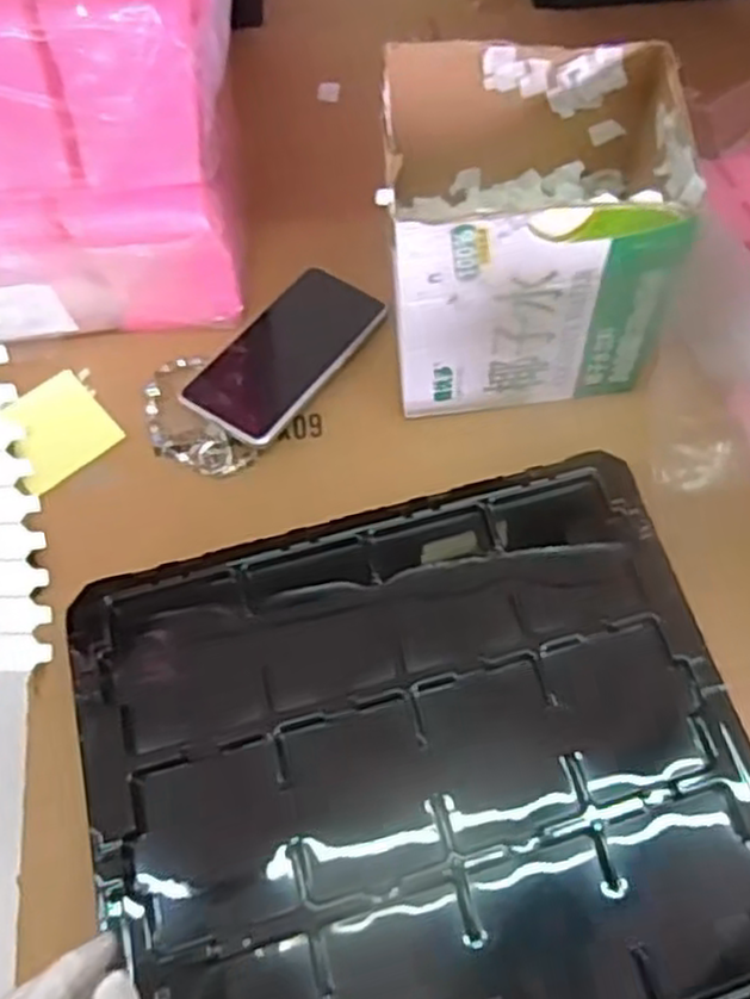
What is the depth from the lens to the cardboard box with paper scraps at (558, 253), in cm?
60.3
